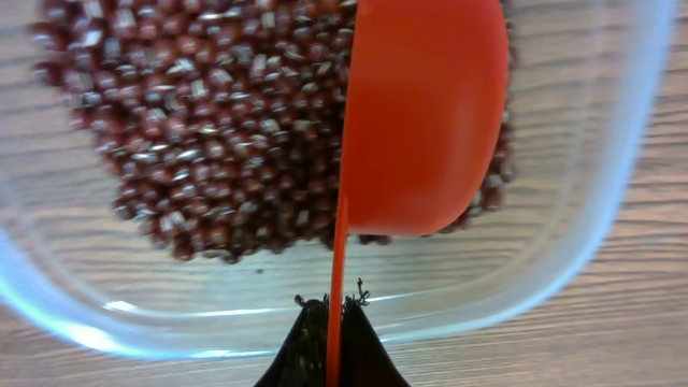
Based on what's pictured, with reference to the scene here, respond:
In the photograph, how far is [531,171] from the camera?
16.2 cm

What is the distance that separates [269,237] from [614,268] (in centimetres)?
18.9

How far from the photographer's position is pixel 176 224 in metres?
0.121

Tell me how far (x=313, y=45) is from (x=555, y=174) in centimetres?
12.7

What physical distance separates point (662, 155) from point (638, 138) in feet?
0.057

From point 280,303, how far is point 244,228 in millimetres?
84

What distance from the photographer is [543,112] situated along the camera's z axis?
150 mm

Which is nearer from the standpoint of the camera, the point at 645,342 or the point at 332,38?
the point at 332,38

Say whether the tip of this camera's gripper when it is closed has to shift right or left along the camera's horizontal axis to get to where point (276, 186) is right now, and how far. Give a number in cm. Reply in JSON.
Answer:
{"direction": "left", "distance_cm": 2.2}

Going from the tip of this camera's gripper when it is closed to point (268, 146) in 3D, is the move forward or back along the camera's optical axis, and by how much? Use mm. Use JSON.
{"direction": "forward", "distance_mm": 23}

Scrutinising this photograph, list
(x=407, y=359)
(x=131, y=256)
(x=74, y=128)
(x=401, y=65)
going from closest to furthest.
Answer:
(x=401, y=65)
(x=74, y=128)
(x=131, y=256)
(x=407, y=359)

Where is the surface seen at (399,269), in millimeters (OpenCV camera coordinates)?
(30, 41, 183)

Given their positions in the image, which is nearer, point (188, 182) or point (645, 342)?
point (188, 182)

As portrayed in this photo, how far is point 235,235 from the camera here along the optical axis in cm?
12.1

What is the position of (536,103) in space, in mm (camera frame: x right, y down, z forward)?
(84, -38, 148)

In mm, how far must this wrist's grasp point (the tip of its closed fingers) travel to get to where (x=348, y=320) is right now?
18

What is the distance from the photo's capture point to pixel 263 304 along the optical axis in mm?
190

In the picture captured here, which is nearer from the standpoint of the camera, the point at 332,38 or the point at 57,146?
the point at 332,38

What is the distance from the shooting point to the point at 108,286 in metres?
0.180

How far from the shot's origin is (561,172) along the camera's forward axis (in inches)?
6.41

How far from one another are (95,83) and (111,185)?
7.0cm

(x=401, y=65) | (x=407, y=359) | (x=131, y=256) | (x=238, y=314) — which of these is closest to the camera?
(x=401, y=65)

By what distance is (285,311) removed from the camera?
7.57 inches

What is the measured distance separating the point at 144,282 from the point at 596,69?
0.760 feet

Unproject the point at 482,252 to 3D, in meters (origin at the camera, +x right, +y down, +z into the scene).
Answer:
(0.073, 0.031, 0.181)

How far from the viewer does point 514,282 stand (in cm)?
19.1

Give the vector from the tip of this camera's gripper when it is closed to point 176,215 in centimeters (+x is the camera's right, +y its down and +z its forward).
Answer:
(-5.6, -2.7, 2.5)
